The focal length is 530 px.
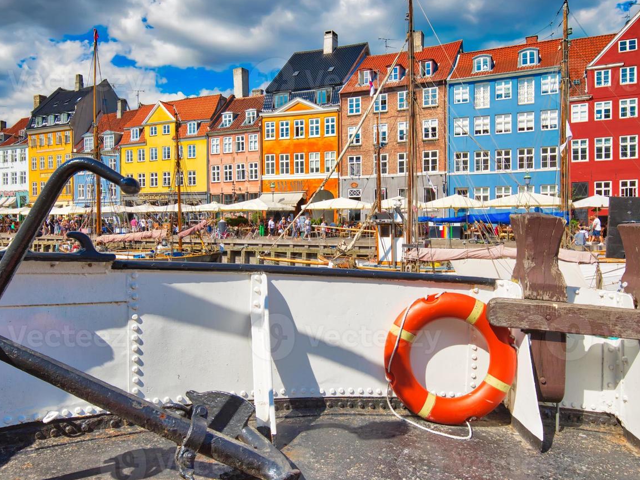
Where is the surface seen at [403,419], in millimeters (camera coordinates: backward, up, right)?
(-3540, -1192, 553)

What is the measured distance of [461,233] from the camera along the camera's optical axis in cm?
3261

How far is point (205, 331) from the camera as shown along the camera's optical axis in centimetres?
342

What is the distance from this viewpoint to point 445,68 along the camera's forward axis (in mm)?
42049

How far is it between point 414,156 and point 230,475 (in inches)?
649

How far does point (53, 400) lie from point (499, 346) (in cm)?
280

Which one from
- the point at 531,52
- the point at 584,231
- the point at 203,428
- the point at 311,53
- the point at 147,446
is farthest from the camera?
the point at 311,53

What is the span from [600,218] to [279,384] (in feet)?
118

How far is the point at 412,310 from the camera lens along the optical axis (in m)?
3.55

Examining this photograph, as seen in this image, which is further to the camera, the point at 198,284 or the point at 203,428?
the point at 198,284

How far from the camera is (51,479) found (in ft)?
8.61

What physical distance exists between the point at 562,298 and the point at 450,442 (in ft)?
3.74

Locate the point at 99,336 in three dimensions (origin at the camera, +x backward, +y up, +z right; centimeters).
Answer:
(-321, -59, -135)

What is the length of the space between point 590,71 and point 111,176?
140ft

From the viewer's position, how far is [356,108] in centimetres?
4337

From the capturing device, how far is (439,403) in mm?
3493

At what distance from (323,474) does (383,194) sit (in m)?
40.6

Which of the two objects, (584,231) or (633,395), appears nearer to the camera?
(633,395)

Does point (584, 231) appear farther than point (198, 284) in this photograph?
Yes

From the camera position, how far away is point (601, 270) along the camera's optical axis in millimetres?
11852

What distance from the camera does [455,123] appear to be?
129 ft

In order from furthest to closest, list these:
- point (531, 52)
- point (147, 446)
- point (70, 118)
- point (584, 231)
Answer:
1. point (70, 118)
2. point (531, 52)
3. point (584, 231)
4. point (147, 446)

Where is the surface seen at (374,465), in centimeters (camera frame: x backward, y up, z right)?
(-291, -123, 30)
